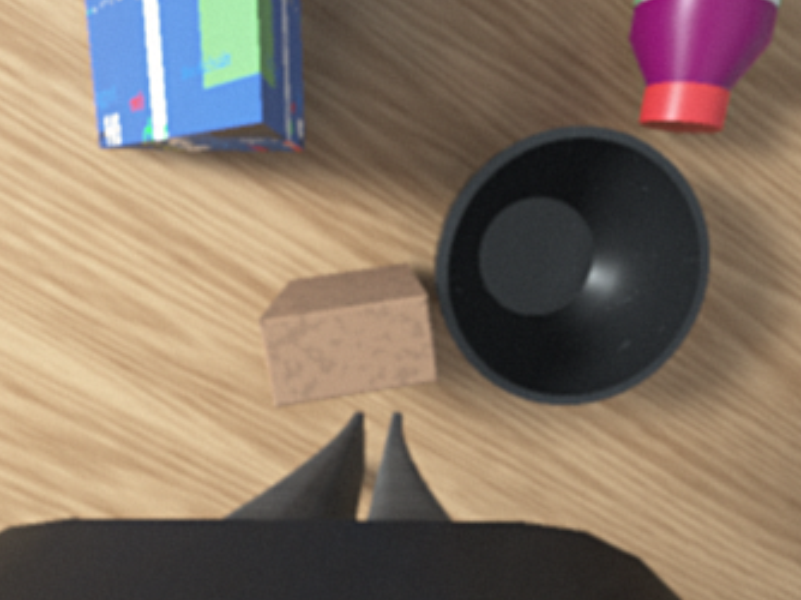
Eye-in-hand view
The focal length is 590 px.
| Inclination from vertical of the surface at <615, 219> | 40 degrees |
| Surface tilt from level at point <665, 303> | 81 degrees |
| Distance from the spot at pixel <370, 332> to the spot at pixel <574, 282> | 120mm |
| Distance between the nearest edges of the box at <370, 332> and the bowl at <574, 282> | 6mm |
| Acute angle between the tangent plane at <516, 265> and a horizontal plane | 0 degrees |
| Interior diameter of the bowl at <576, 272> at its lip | 92mm |
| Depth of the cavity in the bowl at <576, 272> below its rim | 47mm |
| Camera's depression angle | 79 degrees |
